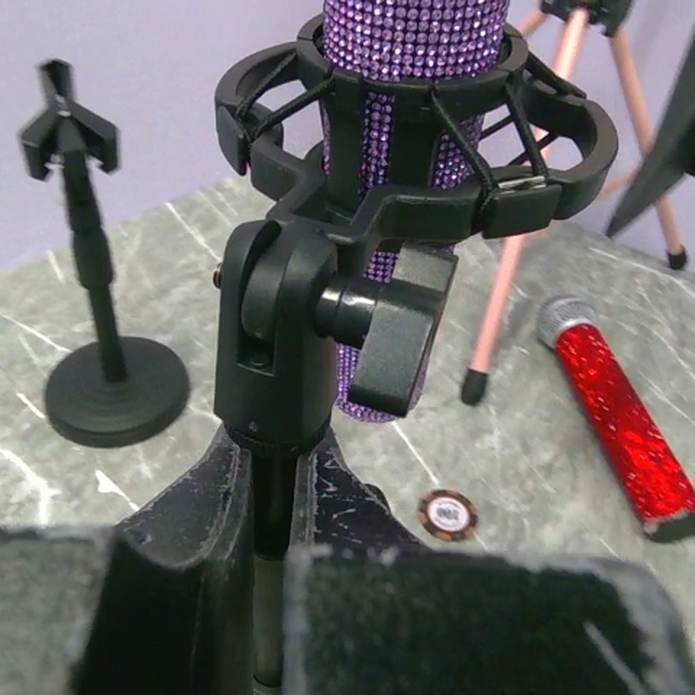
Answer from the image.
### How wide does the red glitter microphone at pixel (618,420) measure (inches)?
about 1.6 in

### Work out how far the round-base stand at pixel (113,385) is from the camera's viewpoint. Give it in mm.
about 475 mm

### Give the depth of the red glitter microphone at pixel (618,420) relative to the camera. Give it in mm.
about 456 mm

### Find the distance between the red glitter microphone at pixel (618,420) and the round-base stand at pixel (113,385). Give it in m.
about 0.377 m

